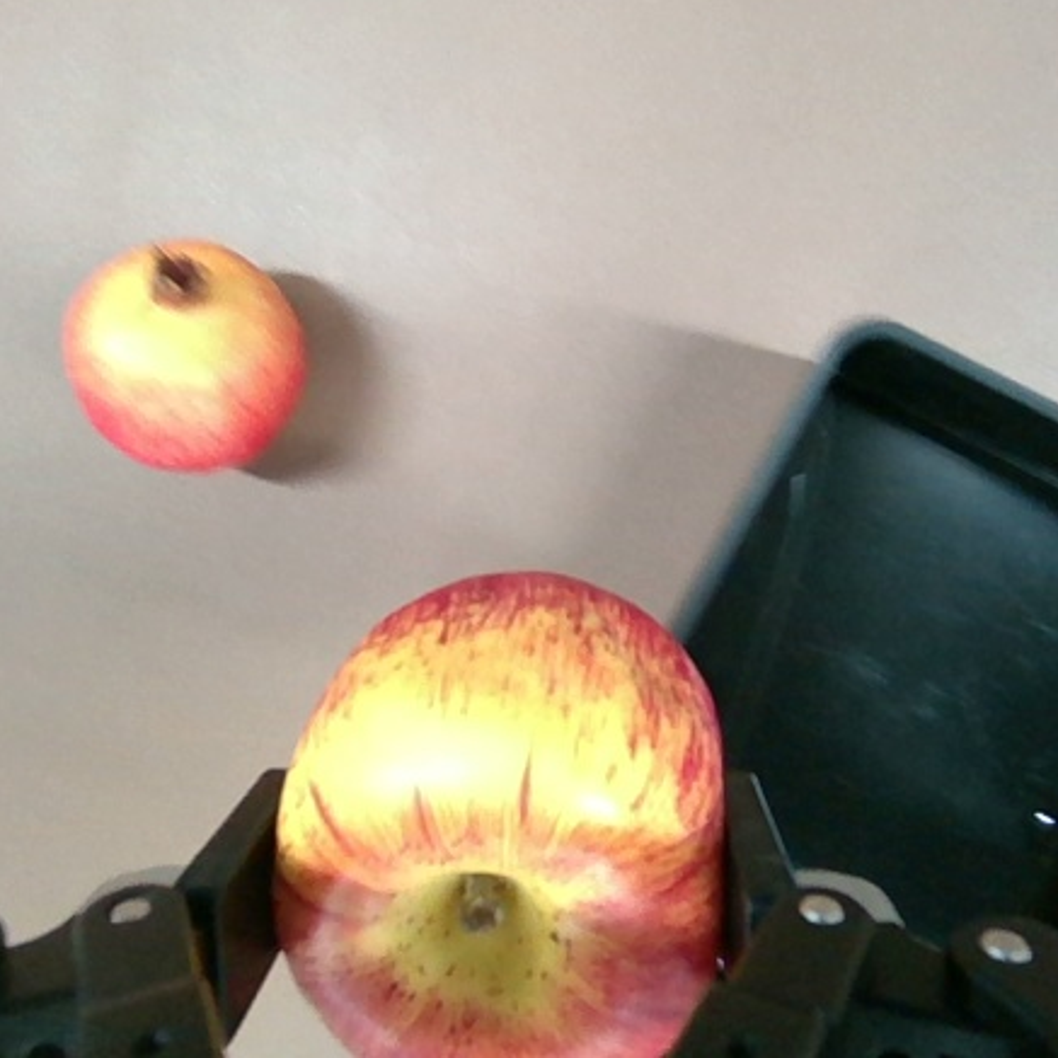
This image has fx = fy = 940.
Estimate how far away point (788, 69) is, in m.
0.319
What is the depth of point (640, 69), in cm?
32.6
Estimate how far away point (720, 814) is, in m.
0.133
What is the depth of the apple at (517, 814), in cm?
12.9
